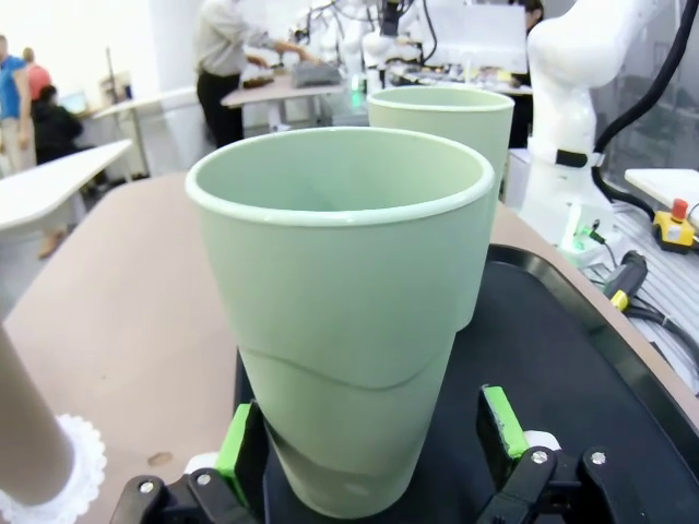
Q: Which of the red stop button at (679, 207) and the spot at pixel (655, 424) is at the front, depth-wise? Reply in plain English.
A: Closer: the spot at pixel (655, 424)
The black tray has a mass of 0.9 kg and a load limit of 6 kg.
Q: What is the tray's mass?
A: The tray's mass is 0.9 kg.
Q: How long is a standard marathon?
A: A standard marathon is about 42.2 kilometres long.
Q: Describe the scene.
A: Pale green cups stand on a black tray on a light brown table, with a gripper's green-tipped fingers on either side of the nearest one. A white robot arm is mounted to the right, near a yellow box with a red button. Behind are more tables, robotic equipment and several people in a bright room.
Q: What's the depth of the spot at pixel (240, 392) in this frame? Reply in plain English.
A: The depth is 8.9 in.
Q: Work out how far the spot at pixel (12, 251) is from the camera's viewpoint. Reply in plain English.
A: It's roughly 100.0 in from the lens.
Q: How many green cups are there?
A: Two
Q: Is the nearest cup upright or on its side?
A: Upright
